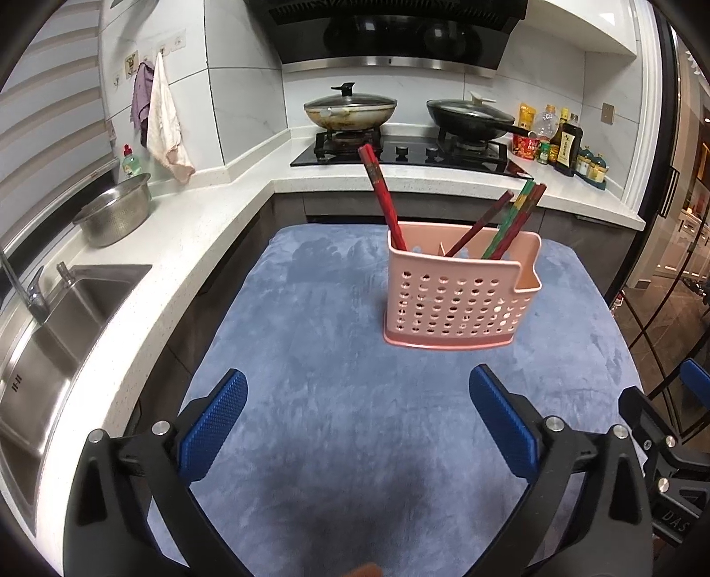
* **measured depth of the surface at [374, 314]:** 390 millimeters
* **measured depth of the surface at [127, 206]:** 484 millimeters
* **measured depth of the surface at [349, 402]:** 295 millimeters
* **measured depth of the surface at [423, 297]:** 289 millimeters
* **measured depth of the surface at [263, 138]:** 874 millimeters
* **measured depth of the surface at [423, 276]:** 272 millimeters
